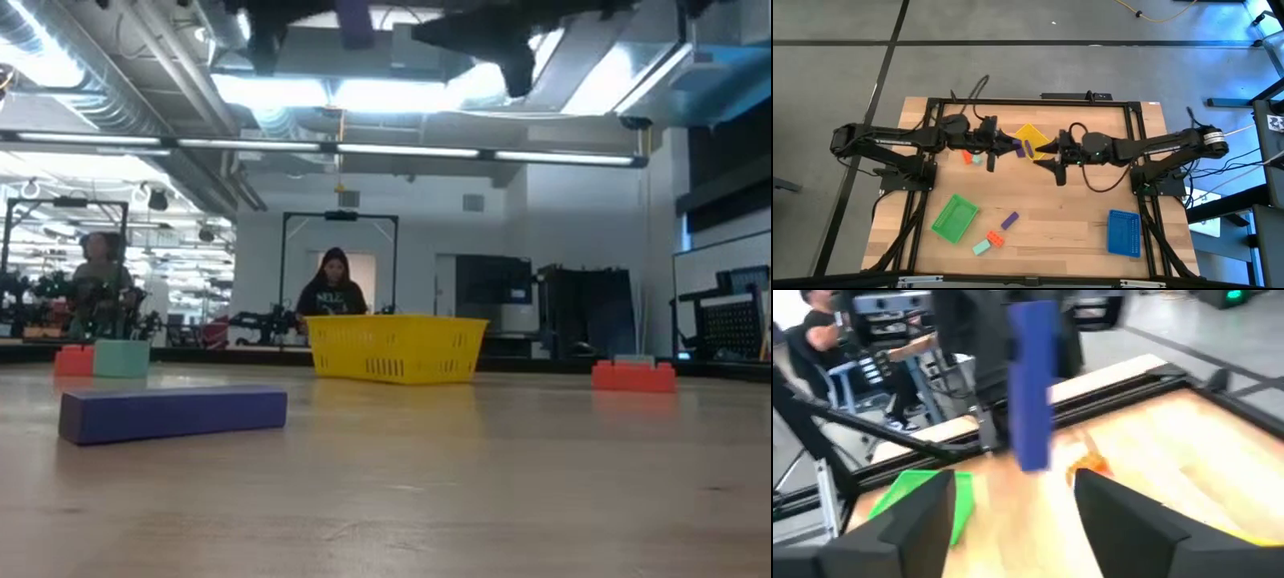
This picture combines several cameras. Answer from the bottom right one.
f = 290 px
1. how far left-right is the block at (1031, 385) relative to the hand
Right: 0.3 in
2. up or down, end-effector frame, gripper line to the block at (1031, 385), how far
Up: 1.1 in
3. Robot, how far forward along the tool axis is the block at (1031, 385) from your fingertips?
Around 1.4 in
